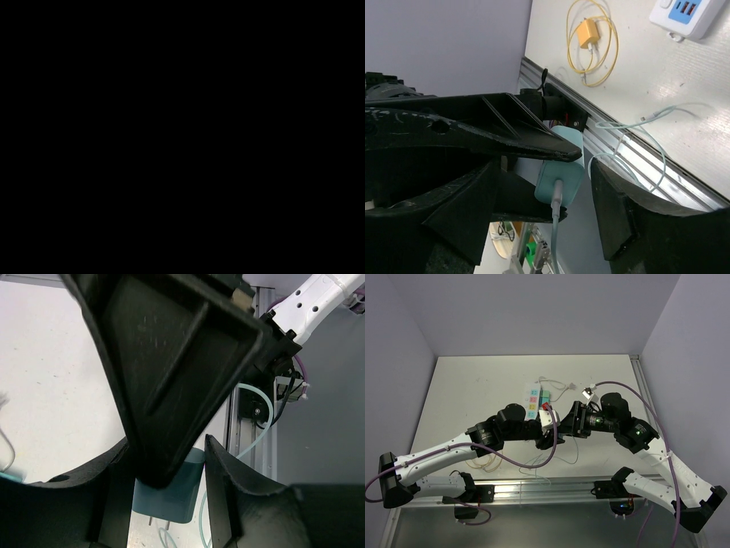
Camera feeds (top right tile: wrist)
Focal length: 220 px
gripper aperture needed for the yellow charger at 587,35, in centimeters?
4.4
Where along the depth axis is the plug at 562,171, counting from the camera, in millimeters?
141
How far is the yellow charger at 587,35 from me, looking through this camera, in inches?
18.2
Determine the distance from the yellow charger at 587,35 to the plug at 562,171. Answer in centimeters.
40.0
